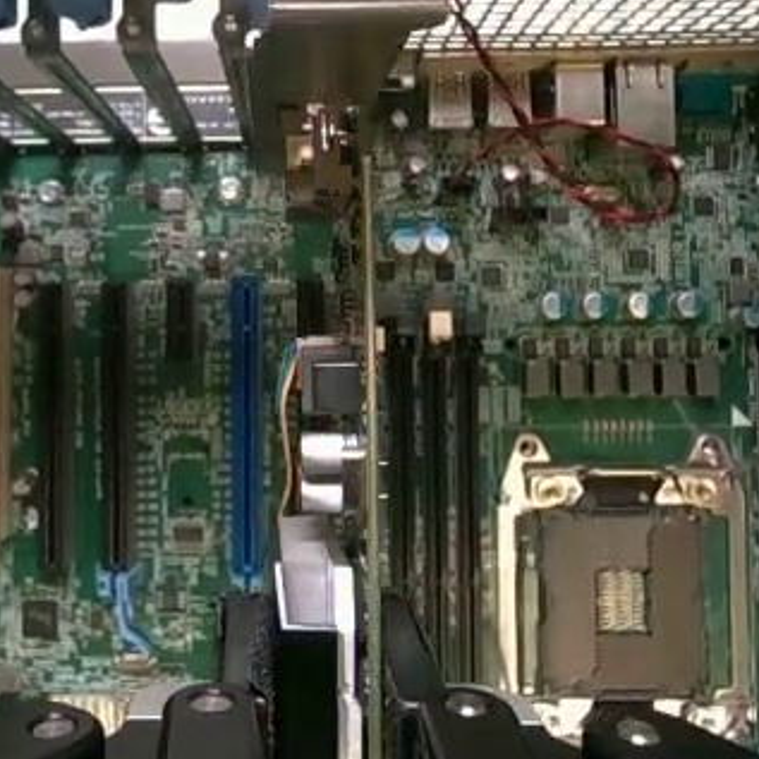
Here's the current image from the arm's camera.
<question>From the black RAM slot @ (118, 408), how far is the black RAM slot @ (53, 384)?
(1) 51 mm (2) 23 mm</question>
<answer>2</answer>
